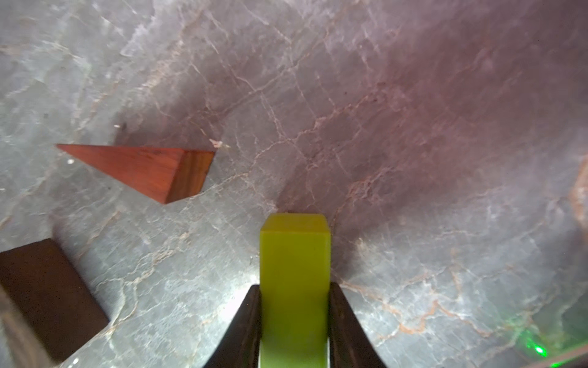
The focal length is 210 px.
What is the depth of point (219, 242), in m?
0.124
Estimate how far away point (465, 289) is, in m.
0.114
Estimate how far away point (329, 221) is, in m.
0.117
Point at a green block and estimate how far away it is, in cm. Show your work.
Location: (295, 236)
Endpoints: (260, 290), (328, 290)
Span in the image = 328 - 260 = 68 px
Actual span ≈ 2.8 cm
Depth = focal length × actual span / span in the image = 210 × 2.8 / 68 = 8.6 cm
